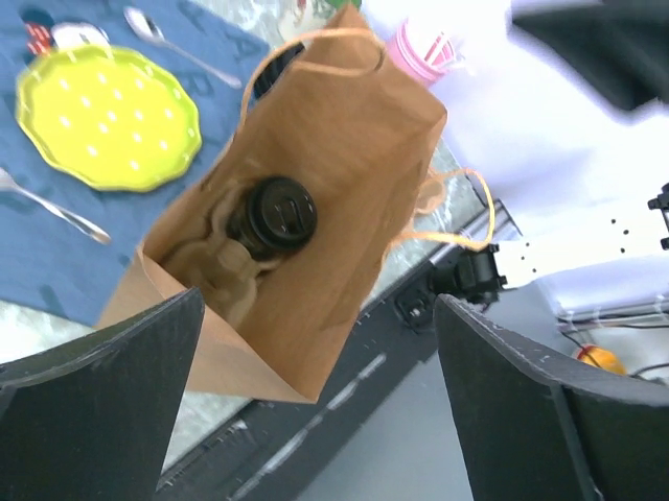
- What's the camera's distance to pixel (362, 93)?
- 0.362 m
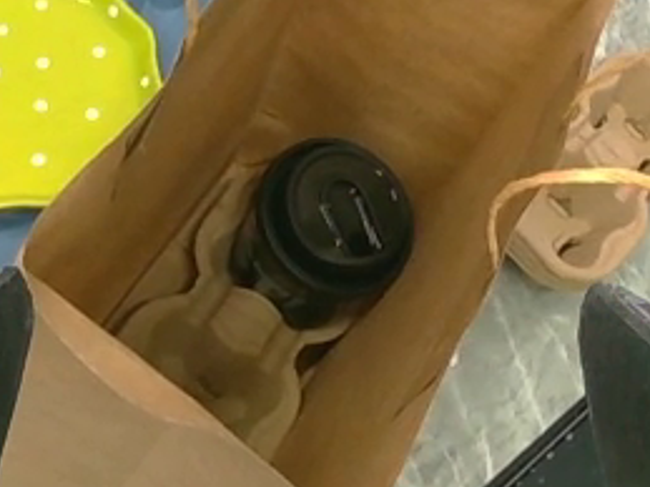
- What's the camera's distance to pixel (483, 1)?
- 0.439 m
